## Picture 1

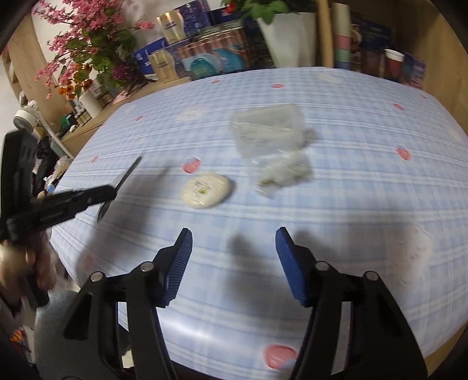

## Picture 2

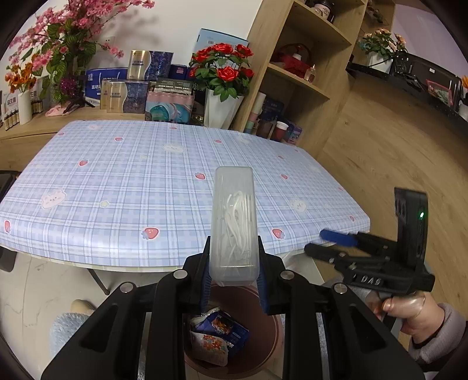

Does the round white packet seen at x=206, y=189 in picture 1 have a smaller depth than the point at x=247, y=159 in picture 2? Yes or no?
yes

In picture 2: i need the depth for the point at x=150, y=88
roughly 67.1 cm

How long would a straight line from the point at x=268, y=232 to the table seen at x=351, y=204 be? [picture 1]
roughly 8.7 cm

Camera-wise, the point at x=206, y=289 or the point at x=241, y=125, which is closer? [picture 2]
the point at x=206, y=289

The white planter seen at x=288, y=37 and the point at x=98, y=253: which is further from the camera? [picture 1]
the white planter seen at x=288, y=37

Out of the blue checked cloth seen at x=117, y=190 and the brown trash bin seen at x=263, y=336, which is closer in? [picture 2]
the blue checked cloth

